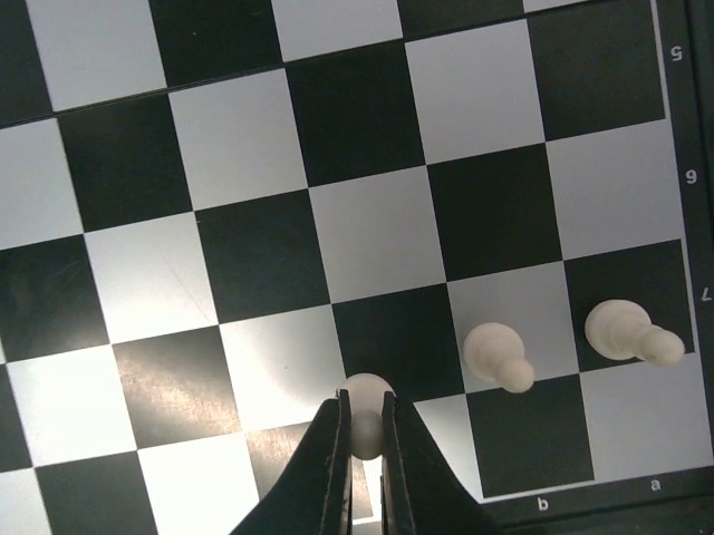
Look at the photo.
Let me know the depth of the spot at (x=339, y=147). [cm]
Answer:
11.4
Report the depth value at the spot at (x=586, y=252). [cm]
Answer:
11.5
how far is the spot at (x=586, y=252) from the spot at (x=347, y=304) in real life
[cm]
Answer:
6.5
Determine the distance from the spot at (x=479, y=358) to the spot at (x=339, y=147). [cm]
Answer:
6.6
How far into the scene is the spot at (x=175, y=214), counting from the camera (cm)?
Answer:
11.7
